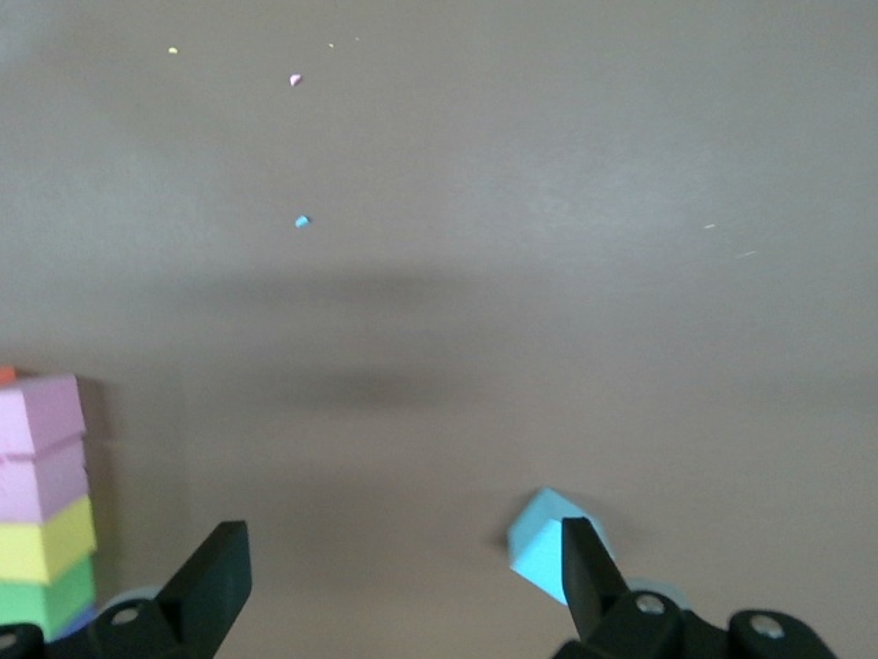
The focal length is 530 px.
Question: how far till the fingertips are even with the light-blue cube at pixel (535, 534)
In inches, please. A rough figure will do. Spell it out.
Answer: ten inches

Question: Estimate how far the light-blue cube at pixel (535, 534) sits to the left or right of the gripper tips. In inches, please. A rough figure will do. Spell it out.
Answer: right by four inches

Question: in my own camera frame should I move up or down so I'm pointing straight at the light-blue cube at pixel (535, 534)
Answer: down

